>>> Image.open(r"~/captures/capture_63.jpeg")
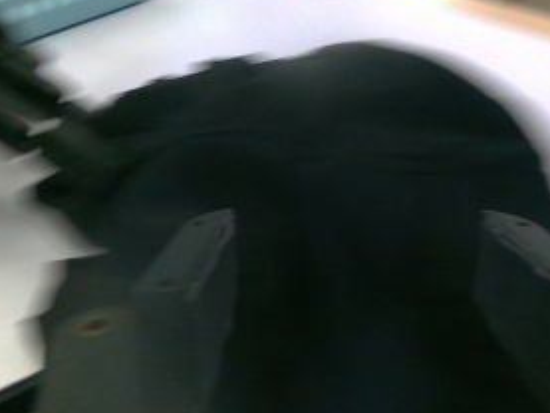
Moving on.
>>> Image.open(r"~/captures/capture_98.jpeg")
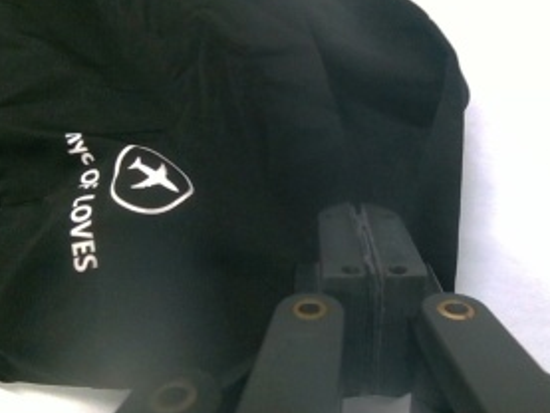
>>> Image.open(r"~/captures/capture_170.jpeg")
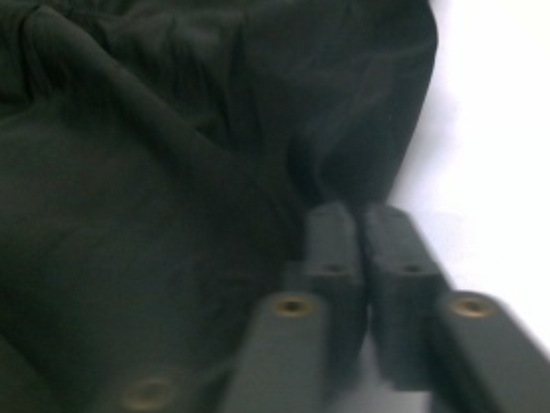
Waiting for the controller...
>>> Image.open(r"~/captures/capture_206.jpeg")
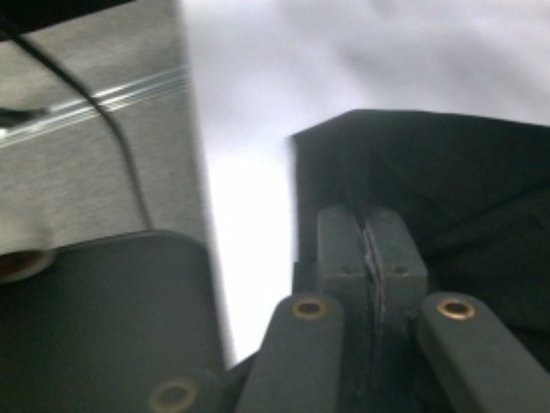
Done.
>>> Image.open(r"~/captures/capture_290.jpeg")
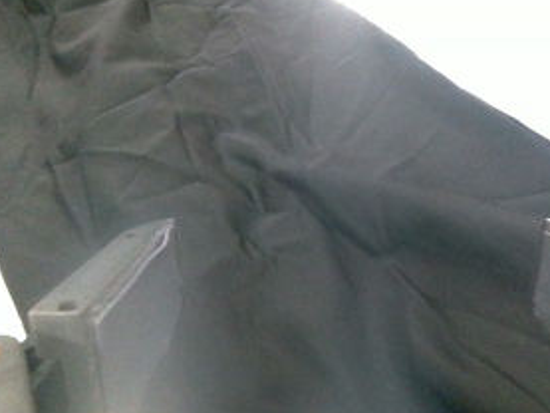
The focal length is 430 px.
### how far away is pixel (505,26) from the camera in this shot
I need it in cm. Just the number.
23.2

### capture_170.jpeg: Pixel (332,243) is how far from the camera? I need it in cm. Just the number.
9.0

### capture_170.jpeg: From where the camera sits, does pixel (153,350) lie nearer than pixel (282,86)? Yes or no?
Yes.

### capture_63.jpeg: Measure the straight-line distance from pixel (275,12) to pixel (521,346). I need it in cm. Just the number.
37.5

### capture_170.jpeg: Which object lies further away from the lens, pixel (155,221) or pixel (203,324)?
pixel (155,221)

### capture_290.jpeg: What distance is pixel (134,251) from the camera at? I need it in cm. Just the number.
8.7

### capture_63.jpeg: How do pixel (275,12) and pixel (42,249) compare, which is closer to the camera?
pixel (42,249)

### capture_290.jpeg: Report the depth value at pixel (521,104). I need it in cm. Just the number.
19.1

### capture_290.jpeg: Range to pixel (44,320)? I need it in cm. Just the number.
6.5

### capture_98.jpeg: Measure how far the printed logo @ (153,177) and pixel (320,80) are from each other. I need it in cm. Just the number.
6.8

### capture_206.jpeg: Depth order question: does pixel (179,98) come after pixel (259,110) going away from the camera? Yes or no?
Yes.

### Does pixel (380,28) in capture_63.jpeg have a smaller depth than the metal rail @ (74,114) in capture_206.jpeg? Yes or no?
Yes.

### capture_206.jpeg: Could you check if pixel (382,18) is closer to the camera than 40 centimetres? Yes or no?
Yes.

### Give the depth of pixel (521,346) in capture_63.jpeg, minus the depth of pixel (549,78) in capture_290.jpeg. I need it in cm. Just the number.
-12.4

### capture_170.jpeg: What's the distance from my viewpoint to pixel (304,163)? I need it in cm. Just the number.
13.6

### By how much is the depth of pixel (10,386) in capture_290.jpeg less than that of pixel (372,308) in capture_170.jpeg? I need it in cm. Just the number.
2.3

